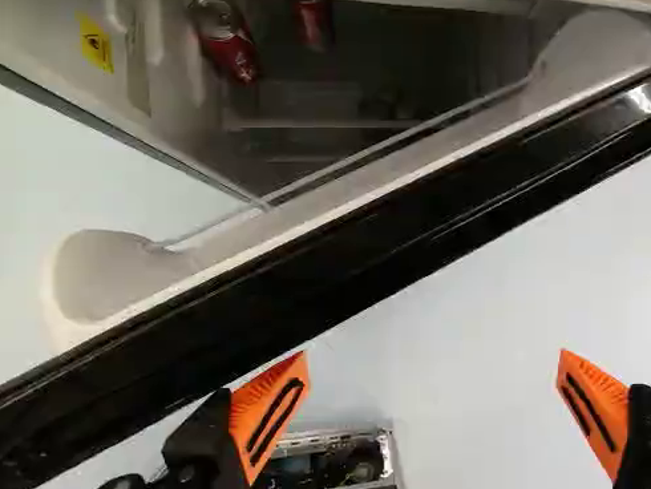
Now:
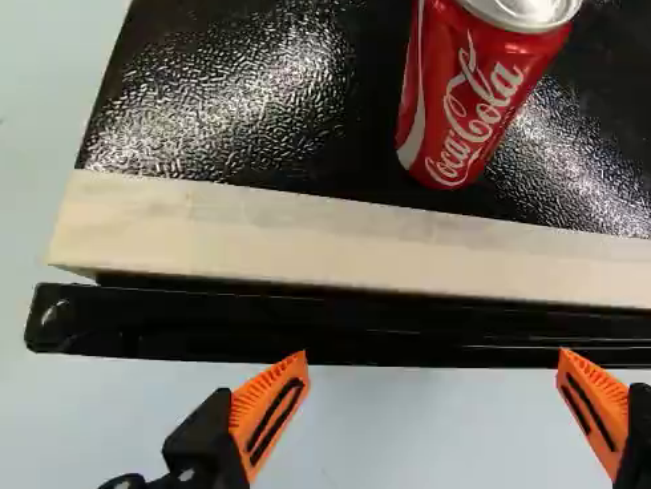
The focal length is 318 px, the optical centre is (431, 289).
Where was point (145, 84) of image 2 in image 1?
out of view
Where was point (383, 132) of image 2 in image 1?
out of view
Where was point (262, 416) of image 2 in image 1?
on the gripper
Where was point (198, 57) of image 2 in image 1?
out of view
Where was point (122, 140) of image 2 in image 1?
out of view
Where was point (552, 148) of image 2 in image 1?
out of view
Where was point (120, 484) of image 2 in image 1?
on the gripper
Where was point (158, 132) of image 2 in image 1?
out of view
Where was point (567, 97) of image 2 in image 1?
out of view
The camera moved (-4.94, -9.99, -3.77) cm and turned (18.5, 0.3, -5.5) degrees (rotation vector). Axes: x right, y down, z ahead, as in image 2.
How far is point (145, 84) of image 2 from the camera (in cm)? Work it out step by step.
Match in image 1: out of view, so can't triangulate
Estimated depth ≈ 16.4 cm
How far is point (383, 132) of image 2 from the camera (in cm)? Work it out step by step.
Match in image 1: out of view, so can't triangulate
Estimated depth ≈ 19.4 cm
